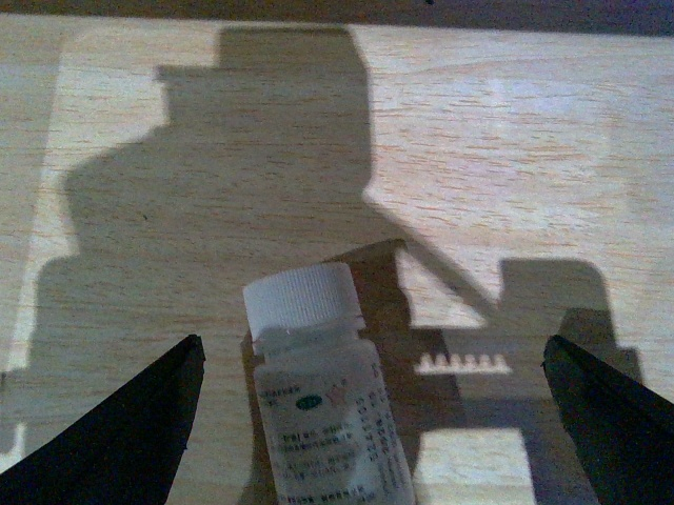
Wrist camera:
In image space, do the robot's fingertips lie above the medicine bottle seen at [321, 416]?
yes
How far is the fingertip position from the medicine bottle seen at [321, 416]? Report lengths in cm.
2.0 cm
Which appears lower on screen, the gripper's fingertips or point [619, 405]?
point [619, 405]
